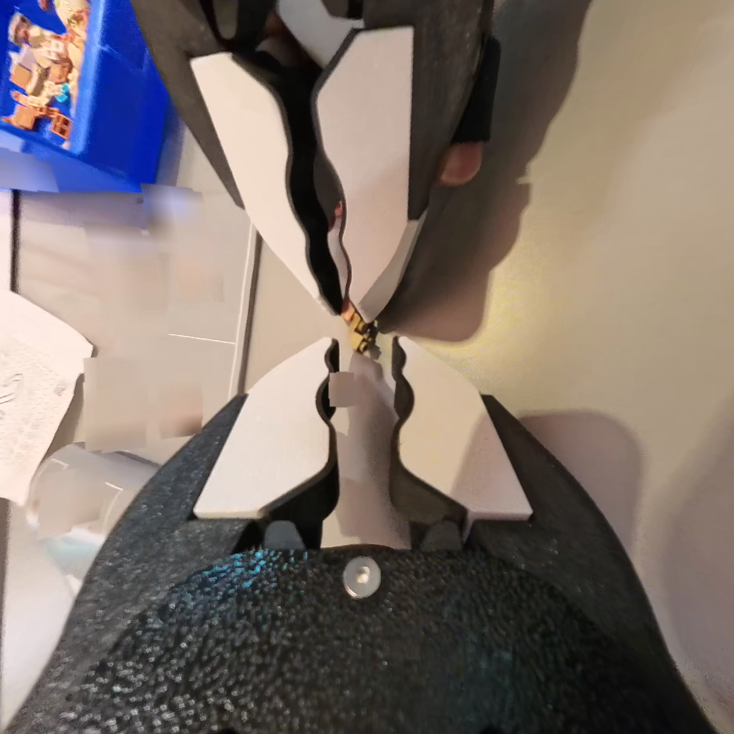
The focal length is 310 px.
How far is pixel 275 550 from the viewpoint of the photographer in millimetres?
56

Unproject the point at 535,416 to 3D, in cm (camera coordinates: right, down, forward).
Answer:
(7.1, 2.1, 13.0)

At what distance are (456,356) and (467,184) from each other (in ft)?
0.261

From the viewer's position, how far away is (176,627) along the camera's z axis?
1.71 inches

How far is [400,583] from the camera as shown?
4.8cm

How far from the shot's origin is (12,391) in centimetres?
27.3

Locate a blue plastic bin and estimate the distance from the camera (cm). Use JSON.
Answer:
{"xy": [119, 99], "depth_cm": 18.3}

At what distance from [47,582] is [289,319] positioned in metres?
0.319

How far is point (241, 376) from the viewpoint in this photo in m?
0.188

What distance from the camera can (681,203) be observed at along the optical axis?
113 mm

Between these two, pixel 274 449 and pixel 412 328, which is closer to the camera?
pixel 274 449

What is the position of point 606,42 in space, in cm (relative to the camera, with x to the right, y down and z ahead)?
(9.6, -13.0, 12.3)

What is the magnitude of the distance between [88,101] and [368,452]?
0.809 feet

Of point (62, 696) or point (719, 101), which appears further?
point (719, 101)

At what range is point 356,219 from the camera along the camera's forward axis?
3.96 inches

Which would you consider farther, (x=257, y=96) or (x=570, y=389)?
(x=570, y=389)

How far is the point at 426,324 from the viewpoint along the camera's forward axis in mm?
148

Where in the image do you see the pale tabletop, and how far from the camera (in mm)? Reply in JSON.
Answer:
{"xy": [595, 278], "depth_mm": 123}

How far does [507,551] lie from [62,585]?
0.369 metres
